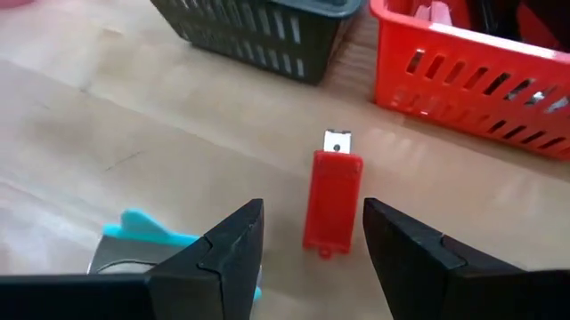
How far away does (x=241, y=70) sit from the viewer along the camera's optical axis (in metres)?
0.16

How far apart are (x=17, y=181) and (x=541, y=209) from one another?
229 millimetres

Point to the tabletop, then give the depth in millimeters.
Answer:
[107,151], 137 millimeters

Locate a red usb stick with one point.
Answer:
[332, 201]

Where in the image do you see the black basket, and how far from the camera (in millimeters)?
[258,40], 131 millimeters

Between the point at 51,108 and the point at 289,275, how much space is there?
5.89 inches

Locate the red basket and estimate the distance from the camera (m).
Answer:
(481, 67), 0.096 m

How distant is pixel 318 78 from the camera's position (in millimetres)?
142

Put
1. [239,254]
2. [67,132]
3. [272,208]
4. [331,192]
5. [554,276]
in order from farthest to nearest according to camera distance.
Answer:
1. [67,132]
2. [272,208]
3. [331,192]
4. [239,254]
5. [554,276]

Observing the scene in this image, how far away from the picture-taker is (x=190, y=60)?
0.16m

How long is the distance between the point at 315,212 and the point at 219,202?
0.150ft

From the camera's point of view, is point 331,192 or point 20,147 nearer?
point 331,192

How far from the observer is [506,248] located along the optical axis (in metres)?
0.11

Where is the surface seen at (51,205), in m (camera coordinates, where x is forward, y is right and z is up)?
(0.126, -0.105, -0.020)

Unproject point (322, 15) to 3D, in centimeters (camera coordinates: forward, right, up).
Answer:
(10.0, 1.1, 5.0)

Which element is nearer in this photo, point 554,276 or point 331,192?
point 554,276

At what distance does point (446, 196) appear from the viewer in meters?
0.12

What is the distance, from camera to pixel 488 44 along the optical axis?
86mm

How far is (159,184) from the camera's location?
0.13 meters

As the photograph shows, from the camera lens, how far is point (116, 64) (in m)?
0.16

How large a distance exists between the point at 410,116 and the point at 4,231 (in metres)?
0.19
